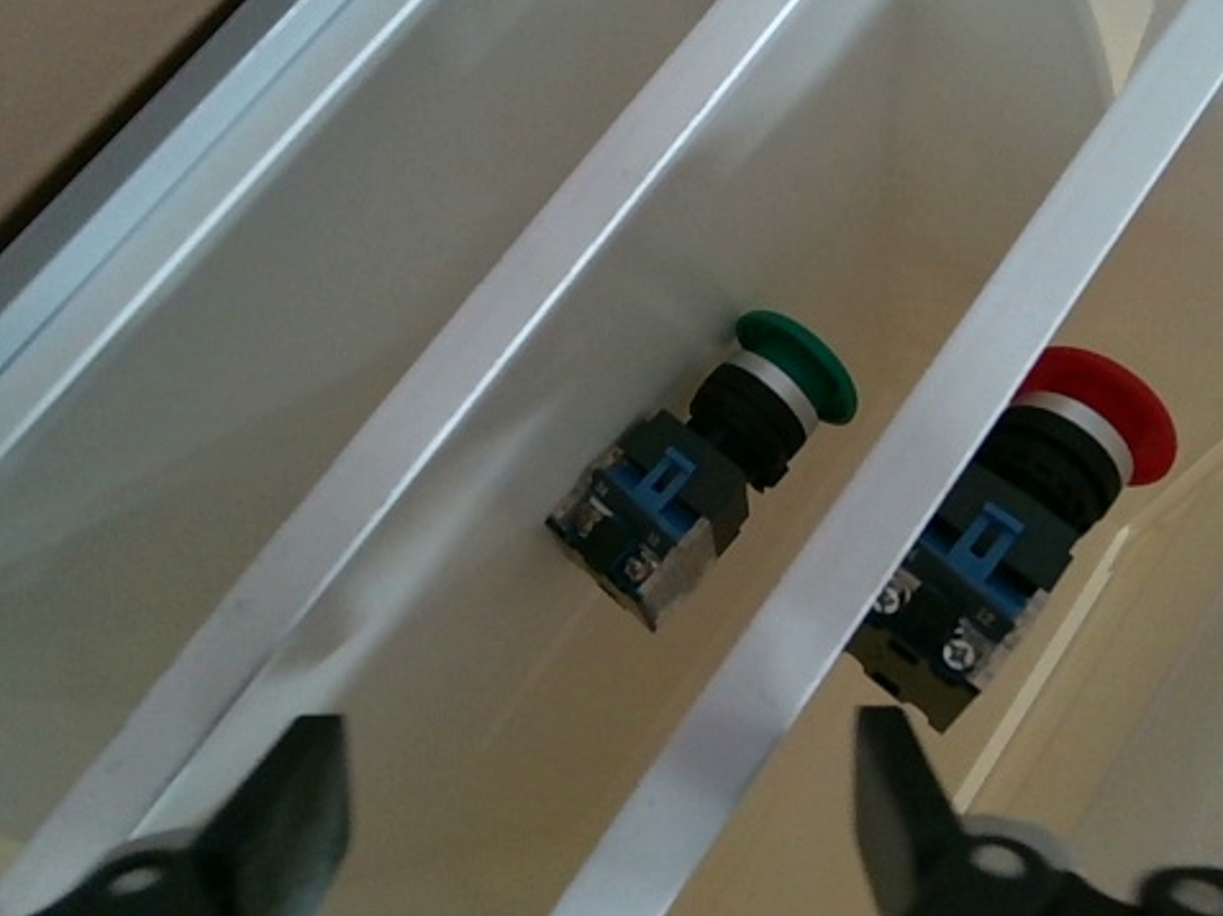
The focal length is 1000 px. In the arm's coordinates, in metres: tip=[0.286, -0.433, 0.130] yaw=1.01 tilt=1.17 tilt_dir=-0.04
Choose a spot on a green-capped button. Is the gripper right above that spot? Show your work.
Green-capped button: at (719, 437)
Going straight down, the gripper lands at: (395, 560)
Error right in the image ≈ 0.083 m
Error up in the image ≈ -0.057 m (as if seen from straight overhead; perspective puts the point's pixel above the landing spot)
Image right, in the arm's axes = (cos(yaw), sin(yaw)) = (cos(1.01), sin(1.01)) = (0.532, 0.847)
Image up, in the arm's axes = (-sin(yaw), cos(yaw)) = (-0.847, 0.532)
Move = error right × image right + error up × image up = 0.083 × (0.532, 0.847) + (-0.057) × (-0.847, 0.532) = (0.092, 0.040) m
New position = tip + move = (0.286, -0.433) + (0.092, 0.040) = (0.378, -0.393) m
Length of the move = √(0.092² + 0.040²) = 0.100 m
Lined up (within 0.02 m)? 0.100 ≥ 0.02, so no
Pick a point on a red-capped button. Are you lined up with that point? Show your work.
Red-capped button: at (1042, 496)
Going straight down, the gripper lands at: (395, 560)
Error right in the image ≈ 0.102 m
Error up in the image ≈ -0.027 m (as if seen from straight overhead; perspective puts the point's pixel above the landing spot)
Image right, in the arm's axes = (cos(yaw), sin(yaw)) = (cos(1.01), sin(1.01)) = (0.532, 0.847)
Image up, in the arm's axes = (-sin(yaw), cos(yaw)) = (-0.847, 0.532)
Move = error right × image right + error up × image up = 0.102 × (0.532, 0.847) + (-0.027) × (-0.847, 0.532) = (0.077, 0.072) m
New position = tip + move = (0.286, -0.433) + (0.077, 0.072) = (0.363, -0.361) m
Length of the move = √(0.077² + 0.072²) = 0.105 m
Lined up (within 0.02 m)? 0.105 ≥ 0.02, so no
